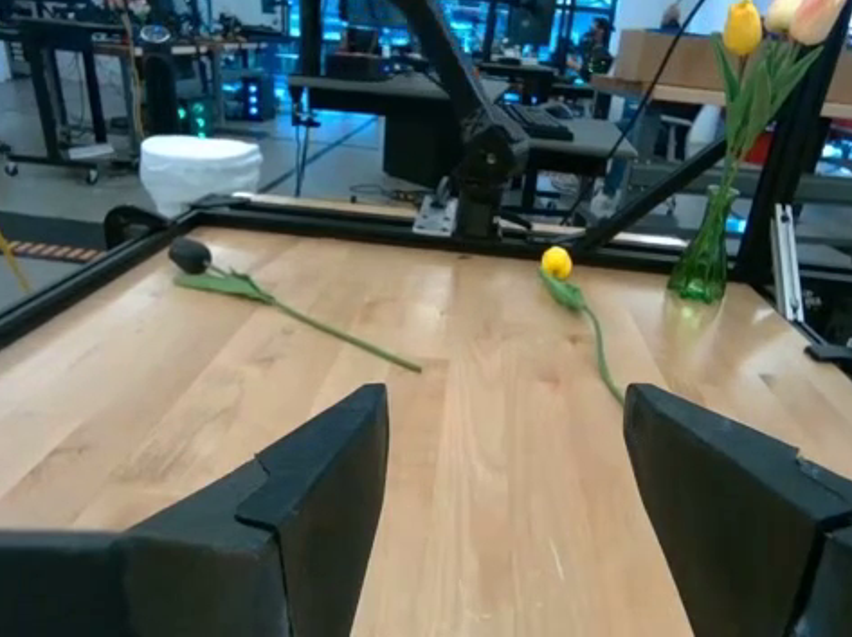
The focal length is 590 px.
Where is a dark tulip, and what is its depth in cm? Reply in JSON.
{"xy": [188, 252], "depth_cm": 61.9}
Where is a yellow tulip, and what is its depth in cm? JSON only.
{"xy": [744, 24], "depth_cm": 55.3}
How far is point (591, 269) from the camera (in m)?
0.756
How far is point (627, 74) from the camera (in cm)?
247.9
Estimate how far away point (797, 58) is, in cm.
56.9
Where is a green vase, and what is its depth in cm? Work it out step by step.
Pixel: (696, 283)
Opposite edges: (691, 299), (737, 191)
Span in the image = √((737 − 691)² + (299 − 191)²) = 117 px
Real span ≈ 13.2 cm
Depth = focal length × real span ÷ span in the image = 590 × 13.2 ÷ 117 = 66.6 cm
